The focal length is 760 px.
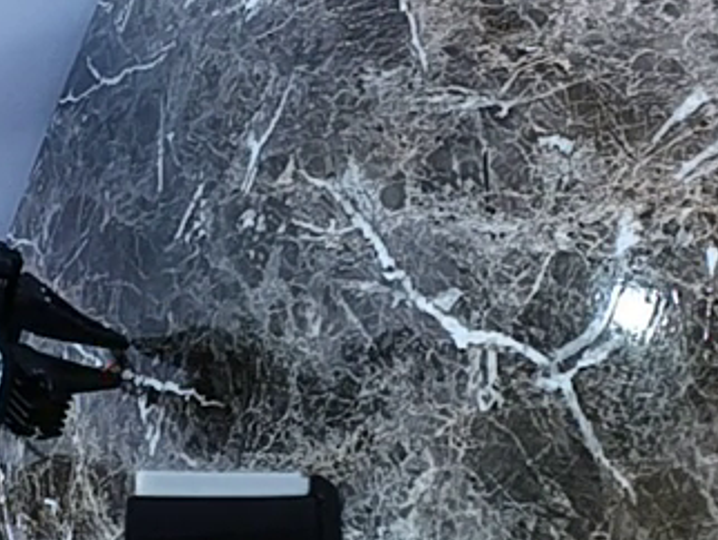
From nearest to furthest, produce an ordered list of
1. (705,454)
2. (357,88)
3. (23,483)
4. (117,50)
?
(705,454) → (357,88) → (23,483) → (117,50)

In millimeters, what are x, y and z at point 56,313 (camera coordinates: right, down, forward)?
(-173, 27, 415)

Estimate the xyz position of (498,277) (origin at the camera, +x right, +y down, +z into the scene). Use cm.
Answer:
(4.9, 0.3, 26.5)

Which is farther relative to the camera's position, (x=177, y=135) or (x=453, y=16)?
(x=177, y=135)

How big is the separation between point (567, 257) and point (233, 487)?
18.6cm

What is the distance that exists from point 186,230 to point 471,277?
232 millimetres

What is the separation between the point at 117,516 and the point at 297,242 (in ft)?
0.67

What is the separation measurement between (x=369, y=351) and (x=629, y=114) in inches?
5.30

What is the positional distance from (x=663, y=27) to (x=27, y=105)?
2.423 ft

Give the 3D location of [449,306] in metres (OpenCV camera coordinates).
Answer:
(0.033, 0.013, 0.278)

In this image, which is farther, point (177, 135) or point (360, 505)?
point (177, 135)

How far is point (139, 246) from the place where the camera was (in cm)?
49.8

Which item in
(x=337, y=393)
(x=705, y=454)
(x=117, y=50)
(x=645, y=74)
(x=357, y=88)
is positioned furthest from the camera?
(x=117, y=50)

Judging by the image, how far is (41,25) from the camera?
778 mm

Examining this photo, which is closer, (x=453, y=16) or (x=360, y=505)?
(x=360, y=505)

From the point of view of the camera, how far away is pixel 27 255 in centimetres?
70.6

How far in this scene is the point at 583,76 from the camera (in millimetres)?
256

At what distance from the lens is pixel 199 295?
1.365 ft

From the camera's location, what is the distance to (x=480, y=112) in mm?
291

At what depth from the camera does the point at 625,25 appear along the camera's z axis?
0.25m

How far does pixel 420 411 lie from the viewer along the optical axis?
0.901 ft

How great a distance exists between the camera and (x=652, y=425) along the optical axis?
20.6 centimetres

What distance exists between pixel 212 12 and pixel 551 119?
331 mm
